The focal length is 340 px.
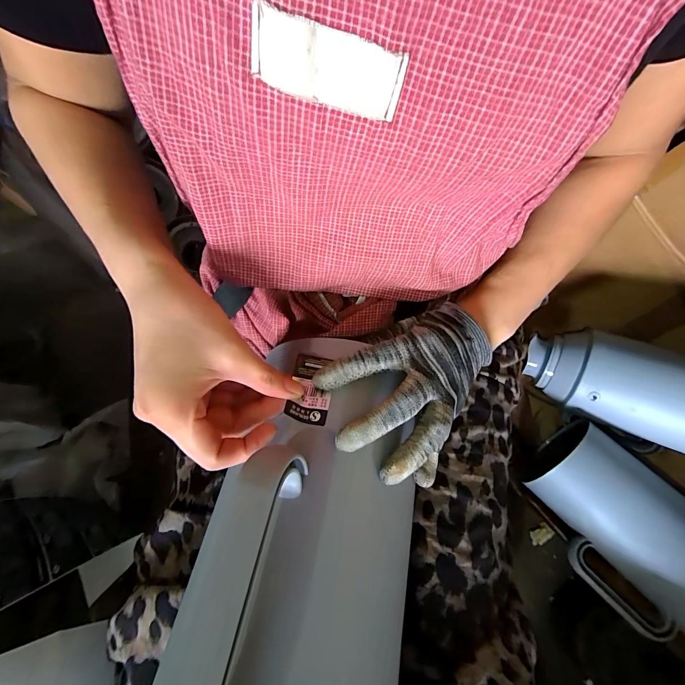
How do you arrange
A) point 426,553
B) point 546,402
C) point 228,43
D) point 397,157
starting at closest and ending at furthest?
1. point 228,43
2. point 397,157
3. point 426,553
4. point 546,402

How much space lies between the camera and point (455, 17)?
0.407 feet

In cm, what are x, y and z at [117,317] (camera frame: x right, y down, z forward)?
(-82.6, -9.3, 123.4)

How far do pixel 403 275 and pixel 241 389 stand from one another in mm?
156

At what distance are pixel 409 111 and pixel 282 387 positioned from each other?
0.18 meters

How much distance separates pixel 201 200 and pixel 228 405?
139mm

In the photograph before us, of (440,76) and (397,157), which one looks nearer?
(440,76)

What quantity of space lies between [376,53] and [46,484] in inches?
42.55

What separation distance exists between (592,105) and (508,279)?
0.18m

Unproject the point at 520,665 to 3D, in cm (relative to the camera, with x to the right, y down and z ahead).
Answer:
(12.9, 23.4, 24.3)

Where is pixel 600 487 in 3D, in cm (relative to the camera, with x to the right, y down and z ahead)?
(38.4, 21.6, 49.9)

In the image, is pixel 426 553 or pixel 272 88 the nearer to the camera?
pixel 272 88

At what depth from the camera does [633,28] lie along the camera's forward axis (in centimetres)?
12.2

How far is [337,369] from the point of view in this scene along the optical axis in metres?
0.25

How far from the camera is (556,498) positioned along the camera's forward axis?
0.53 meters

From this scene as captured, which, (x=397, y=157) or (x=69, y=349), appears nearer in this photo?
(x=397, y=157)

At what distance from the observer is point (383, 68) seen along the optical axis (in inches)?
5.36

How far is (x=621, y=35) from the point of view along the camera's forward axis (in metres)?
0.12

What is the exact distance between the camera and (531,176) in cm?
17.7

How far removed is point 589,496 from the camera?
503 mm

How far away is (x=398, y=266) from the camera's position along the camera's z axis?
0.26 metres

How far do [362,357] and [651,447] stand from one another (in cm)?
62.0

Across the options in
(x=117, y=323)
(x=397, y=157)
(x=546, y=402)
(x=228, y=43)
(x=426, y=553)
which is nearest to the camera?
(x=228, y=43)
